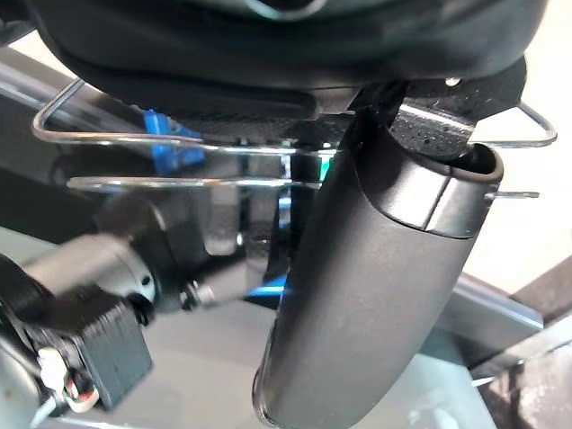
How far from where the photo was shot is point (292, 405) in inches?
3.12

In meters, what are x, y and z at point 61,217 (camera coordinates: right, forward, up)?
(-0.413, 0.544, -0.005)

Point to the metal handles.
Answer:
[179, 140]

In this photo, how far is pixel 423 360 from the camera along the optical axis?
92.5cm

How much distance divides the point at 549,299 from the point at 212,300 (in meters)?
1.081

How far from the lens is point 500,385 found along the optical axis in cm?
98.5

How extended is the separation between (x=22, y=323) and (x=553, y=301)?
1163 millimetres

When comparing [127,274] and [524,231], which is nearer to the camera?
[127,274]

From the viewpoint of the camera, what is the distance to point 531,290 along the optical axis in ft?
2.889

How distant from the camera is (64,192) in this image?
1.689 feet

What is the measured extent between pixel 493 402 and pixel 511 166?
86.7 cm

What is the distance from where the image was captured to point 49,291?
0.123 meters

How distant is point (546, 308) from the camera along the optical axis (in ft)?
2.741

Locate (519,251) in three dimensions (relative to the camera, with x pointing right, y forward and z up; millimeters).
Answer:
(658, 792, -104)

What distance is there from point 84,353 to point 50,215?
22.11 inches

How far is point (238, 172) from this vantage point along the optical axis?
0.155m

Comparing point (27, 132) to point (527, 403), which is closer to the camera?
point (27, 132)
